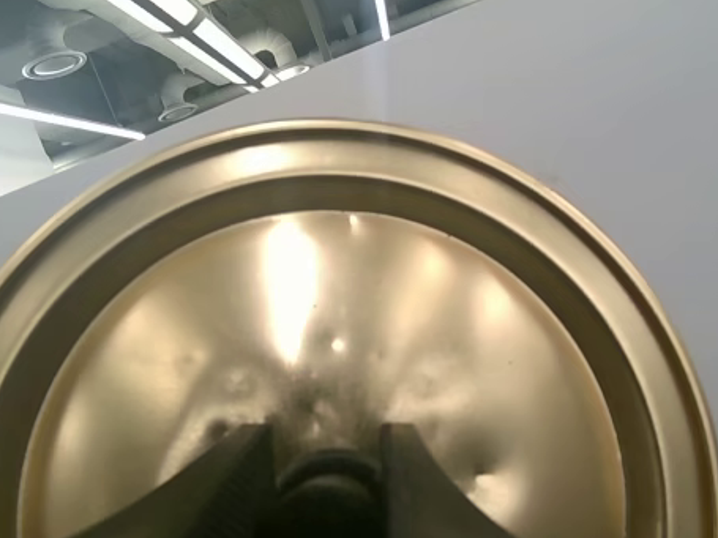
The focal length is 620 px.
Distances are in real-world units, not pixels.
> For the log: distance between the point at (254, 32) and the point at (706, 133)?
72.3 inches
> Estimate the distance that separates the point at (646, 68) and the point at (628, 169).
2.5 inches
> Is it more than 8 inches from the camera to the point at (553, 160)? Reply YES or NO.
YES
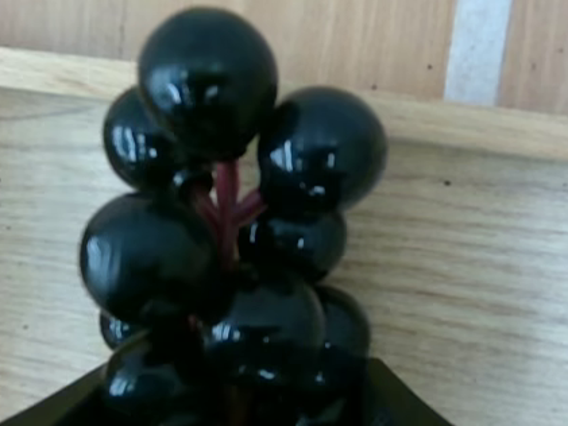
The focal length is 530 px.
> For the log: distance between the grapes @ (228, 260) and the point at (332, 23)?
2.5 inches
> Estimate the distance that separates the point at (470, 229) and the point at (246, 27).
2.6 inches
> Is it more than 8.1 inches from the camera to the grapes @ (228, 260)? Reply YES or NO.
NO
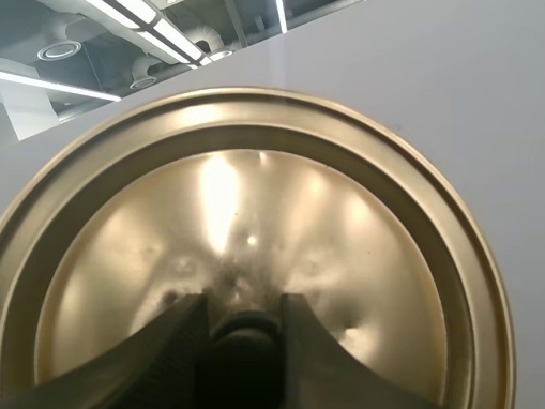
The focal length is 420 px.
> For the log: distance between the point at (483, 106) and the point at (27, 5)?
76.5 inches
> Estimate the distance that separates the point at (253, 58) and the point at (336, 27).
3.1 inches
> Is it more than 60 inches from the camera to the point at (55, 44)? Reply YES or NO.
YES
